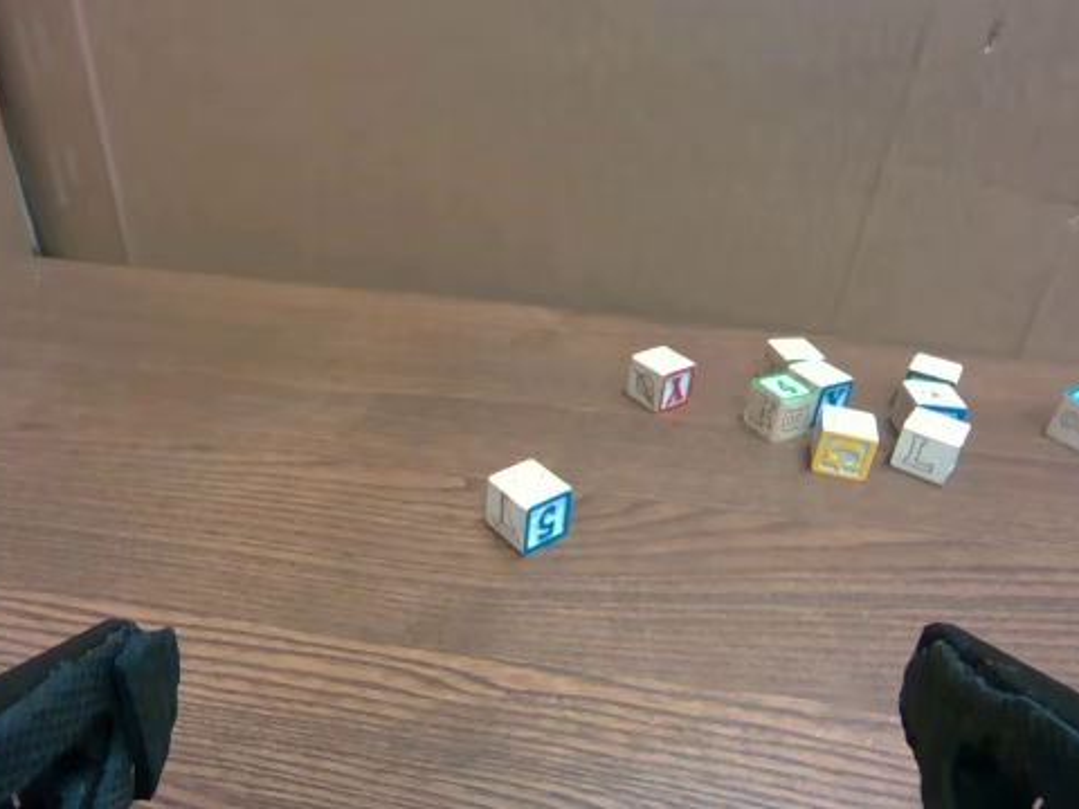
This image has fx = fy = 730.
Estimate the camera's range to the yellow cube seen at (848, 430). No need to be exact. Depth: 42cm.
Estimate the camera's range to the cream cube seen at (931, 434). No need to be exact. Depth: 42cm.
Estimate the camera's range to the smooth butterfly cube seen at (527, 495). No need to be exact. Depth: 35cm.
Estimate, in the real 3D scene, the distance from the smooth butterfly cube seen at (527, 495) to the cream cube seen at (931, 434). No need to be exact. I get 25cm.
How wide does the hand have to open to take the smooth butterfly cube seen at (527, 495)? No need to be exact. Around 5cm, I'd say.
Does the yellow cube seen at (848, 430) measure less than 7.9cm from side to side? yes
